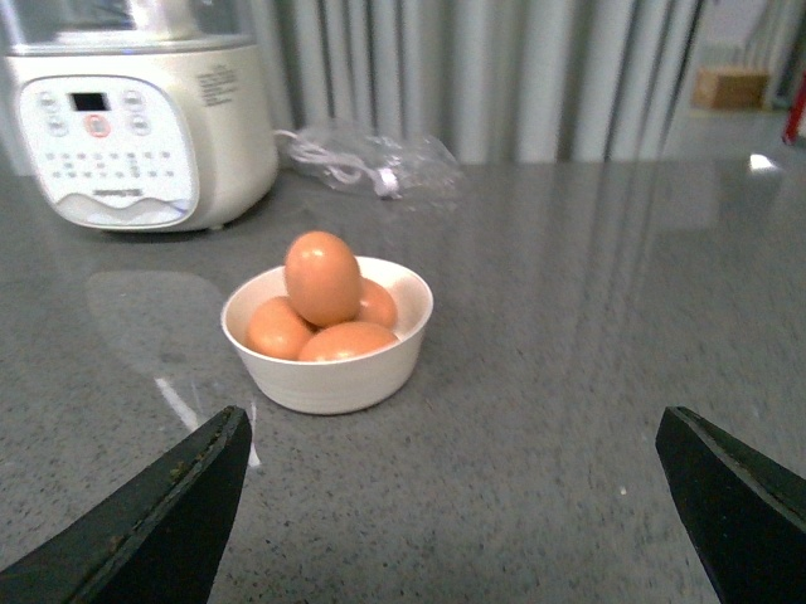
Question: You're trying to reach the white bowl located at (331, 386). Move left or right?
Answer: left

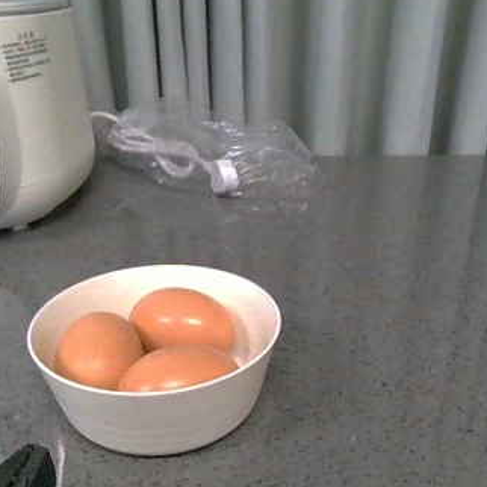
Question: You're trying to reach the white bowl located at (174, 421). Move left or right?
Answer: left

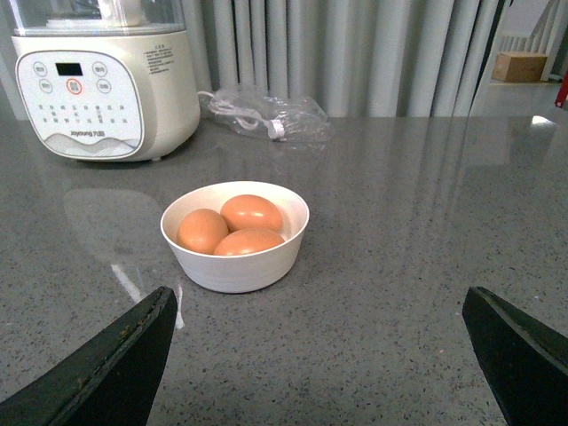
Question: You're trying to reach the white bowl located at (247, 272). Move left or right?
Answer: left

